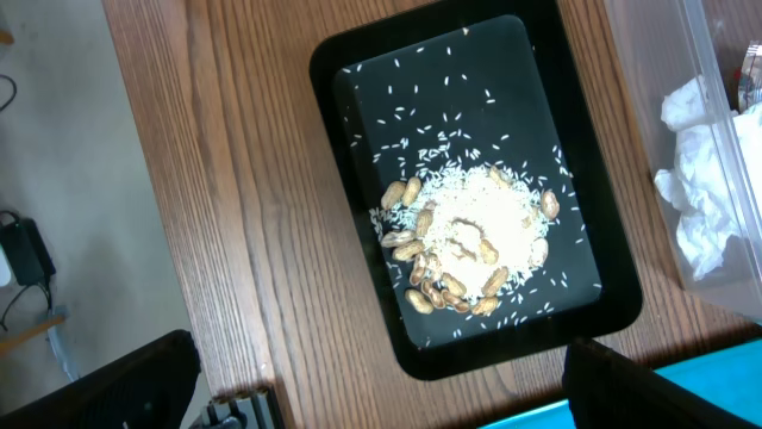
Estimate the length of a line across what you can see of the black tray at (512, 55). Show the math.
Physical span ≈ 19.4 cm
Edges: (354, 218), (597, 145)
Span in pixels = √((597 - 354)² + (218 - 145)²) = 254 px
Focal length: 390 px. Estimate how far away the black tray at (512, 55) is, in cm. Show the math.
Depth = focal length × physical span / span in pixels = 390 × 19.4 / 254 = 29.8 cm
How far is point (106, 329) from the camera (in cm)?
117.8
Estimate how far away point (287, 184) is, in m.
0.334
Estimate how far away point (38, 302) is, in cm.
120.2
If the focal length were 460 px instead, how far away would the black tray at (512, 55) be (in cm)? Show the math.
Depth = focal length × physical span / span in pixels = 460 × 19.4 / 254 = 35.1 cm
